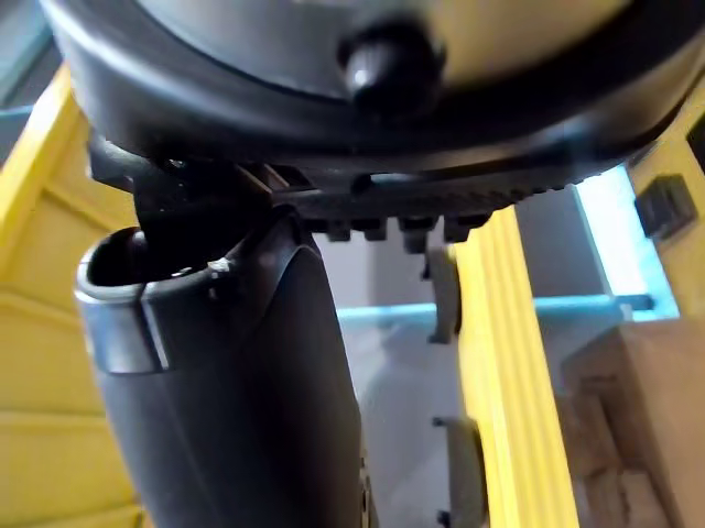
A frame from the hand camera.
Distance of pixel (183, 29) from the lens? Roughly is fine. Depth: 5 cm.
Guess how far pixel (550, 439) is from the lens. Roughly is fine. It's about 27 cm away.
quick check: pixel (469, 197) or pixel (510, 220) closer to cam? Pixel (469, 197).
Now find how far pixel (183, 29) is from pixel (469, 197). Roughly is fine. About 6 cm apart.
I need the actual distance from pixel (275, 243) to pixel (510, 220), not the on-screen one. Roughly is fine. Just about 31 cm.
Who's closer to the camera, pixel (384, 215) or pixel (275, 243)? Closer: pixel (275, 243)
